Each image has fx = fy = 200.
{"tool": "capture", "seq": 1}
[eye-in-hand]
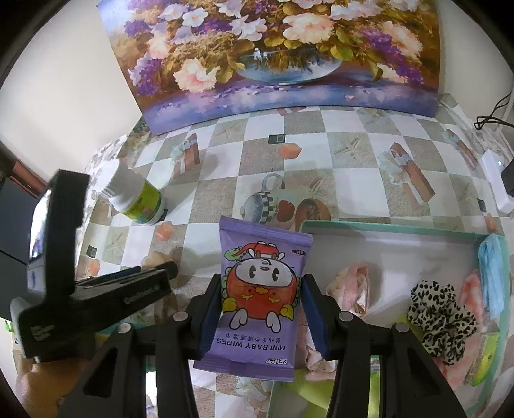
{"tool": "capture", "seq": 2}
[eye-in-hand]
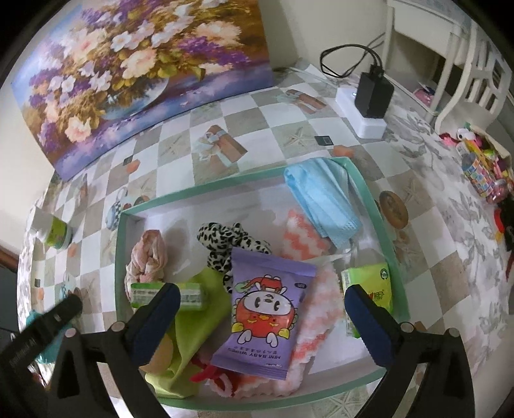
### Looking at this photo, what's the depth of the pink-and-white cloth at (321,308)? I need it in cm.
14.9 centimetres

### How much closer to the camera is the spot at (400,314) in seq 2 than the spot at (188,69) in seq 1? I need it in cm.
10.4 centimetres

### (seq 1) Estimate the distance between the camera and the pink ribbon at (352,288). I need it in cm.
14.0 centimetres

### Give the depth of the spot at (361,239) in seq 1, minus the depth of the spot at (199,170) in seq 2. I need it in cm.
-7.5 centimetres

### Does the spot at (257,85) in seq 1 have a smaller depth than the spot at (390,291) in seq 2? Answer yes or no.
no

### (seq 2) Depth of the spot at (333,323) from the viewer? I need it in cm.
15.0 centimetres

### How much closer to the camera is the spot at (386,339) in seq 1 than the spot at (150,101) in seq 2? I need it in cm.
23.1 centimetres

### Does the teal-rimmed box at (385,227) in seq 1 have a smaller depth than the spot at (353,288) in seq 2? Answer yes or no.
no

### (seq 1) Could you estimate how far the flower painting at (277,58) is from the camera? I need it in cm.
22.5 centimetres

